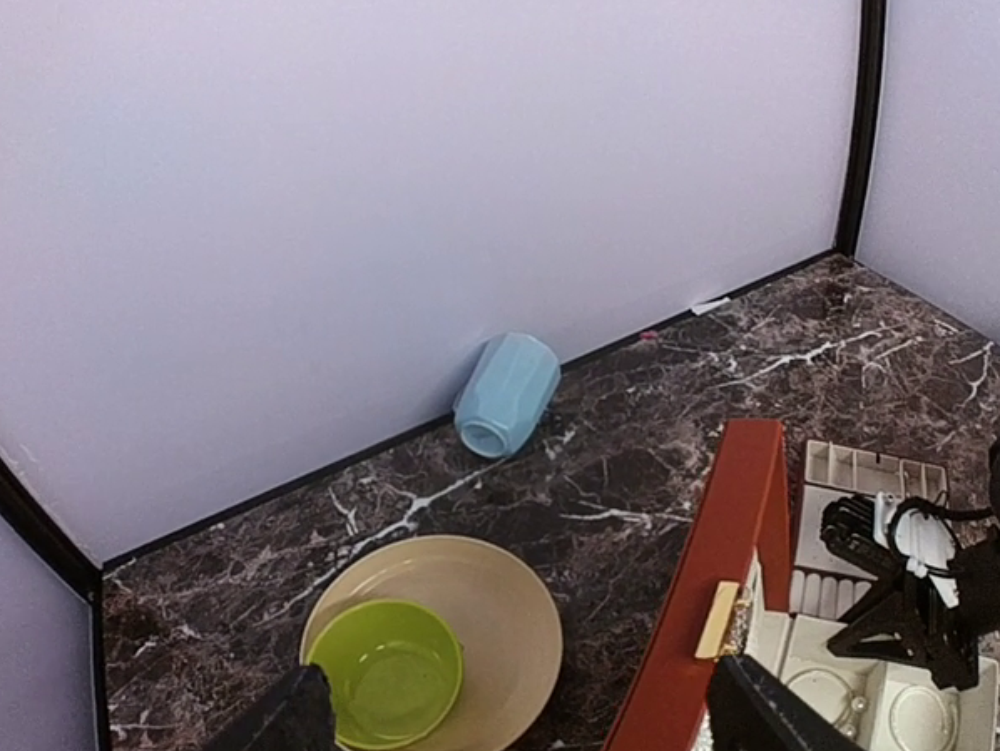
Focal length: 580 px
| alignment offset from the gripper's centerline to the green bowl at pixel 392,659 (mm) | left 91 and down 254 |
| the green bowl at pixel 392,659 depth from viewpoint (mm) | 389 |
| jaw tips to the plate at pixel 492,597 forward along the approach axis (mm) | 265 |
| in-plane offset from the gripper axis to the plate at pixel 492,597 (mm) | left 17 and down 236 |
